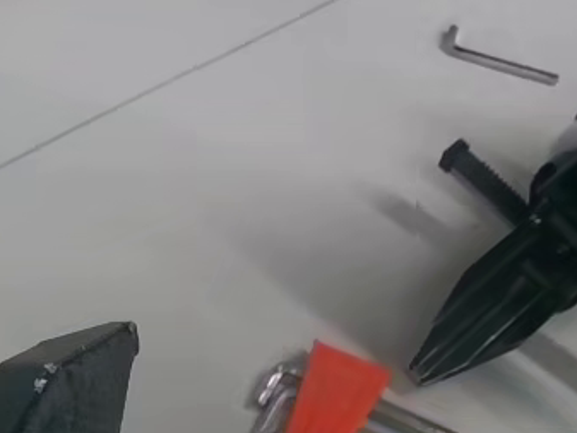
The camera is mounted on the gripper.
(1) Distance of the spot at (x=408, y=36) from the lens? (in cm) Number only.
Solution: 40.3
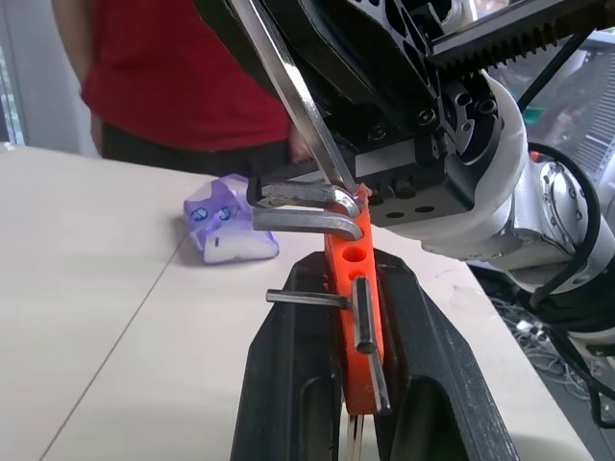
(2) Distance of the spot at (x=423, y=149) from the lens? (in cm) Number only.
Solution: 10.2
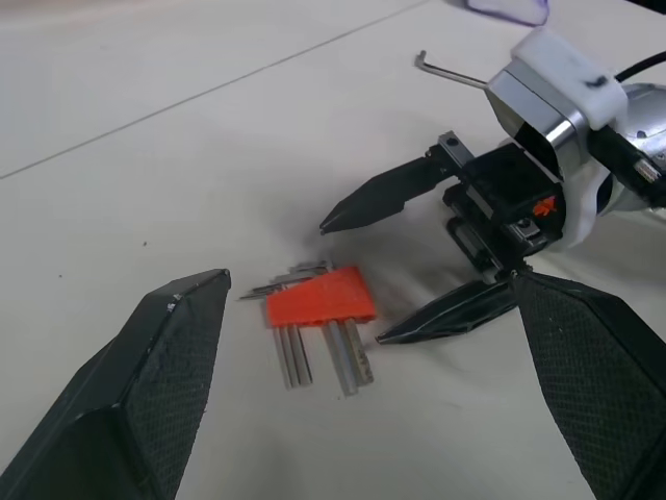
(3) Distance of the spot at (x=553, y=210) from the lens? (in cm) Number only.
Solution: 17.9
